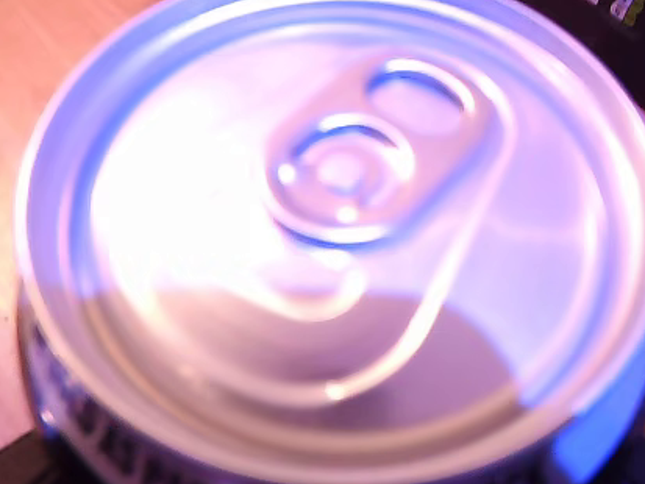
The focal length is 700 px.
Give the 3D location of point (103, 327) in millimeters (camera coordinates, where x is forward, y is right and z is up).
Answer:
(82, -25, -10)

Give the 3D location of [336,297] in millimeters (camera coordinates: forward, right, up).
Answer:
(87, 2, -7)

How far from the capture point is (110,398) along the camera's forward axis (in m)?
0.072

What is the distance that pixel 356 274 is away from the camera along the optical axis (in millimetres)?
89

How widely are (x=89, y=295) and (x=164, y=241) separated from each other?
0.012 metres

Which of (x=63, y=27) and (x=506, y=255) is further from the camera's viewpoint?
(x=63, y=27)

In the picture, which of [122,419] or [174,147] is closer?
[122,419]

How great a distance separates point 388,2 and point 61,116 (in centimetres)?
5.2

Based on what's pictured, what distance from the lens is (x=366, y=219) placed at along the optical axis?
3.58 inches

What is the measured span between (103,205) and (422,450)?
0.166ft

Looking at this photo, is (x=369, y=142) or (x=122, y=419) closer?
(x=122, y=419)

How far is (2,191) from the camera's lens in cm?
34.1

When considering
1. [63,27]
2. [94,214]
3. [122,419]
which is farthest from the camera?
[63,27]

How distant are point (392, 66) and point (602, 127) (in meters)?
0.030

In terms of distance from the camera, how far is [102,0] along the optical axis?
16.38 inches

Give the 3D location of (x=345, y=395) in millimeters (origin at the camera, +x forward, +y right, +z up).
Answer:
(79, 3, -17)

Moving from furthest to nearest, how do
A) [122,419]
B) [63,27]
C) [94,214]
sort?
1. [63,27]
2. [94,214]
3. [122,419]

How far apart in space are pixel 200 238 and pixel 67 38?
1.157 ft

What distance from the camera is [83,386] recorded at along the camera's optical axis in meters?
0.074

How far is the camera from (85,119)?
97 millimetres

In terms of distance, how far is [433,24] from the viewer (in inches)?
4.32

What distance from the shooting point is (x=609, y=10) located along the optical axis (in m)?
0.363
